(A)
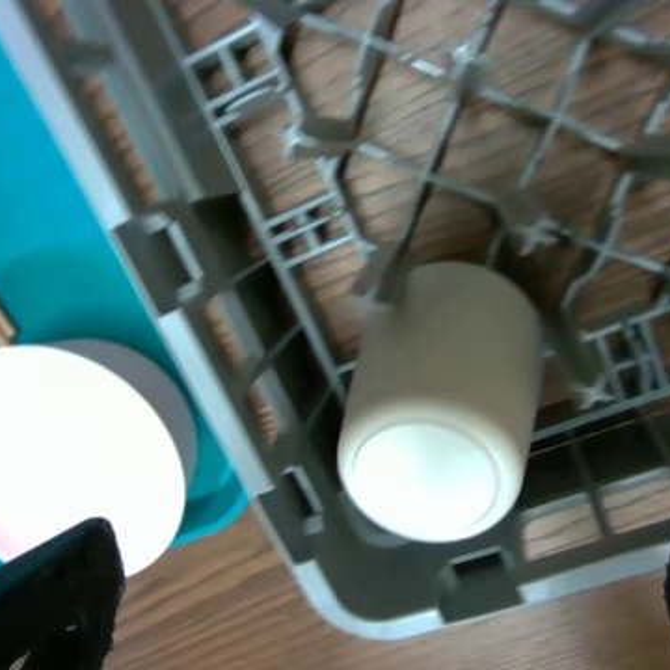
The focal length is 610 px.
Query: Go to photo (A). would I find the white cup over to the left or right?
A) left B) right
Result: B)
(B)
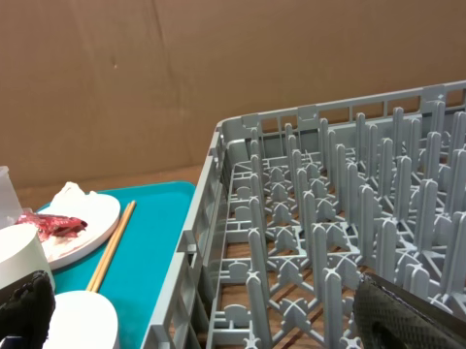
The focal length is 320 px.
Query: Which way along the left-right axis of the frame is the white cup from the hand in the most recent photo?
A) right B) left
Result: B)
